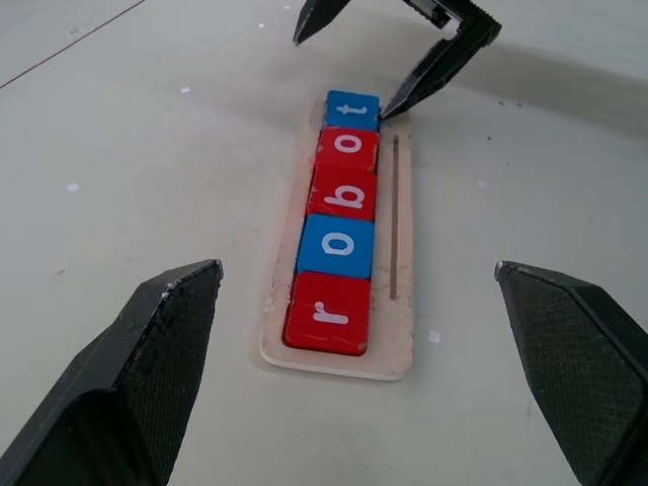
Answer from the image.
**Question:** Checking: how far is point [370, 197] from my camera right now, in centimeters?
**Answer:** Somewhere near 19.9 centimeters.

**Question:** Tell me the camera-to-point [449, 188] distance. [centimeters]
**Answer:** About 21.7 centimeters from the camera.

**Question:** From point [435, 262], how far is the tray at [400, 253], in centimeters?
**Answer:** About 1.7 centimeters apart.

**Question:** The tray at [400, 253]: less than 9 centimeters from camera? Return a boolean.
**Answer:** false

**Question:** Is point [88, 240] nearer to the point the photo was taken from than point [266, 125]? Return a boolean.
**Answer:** true

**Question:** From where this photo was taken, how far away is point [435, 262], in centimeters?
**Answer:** Roughly 18.9 centimeters from the viewpoint.

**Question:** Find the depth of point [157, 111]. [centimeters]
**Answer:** Around 24.2 centimeters.

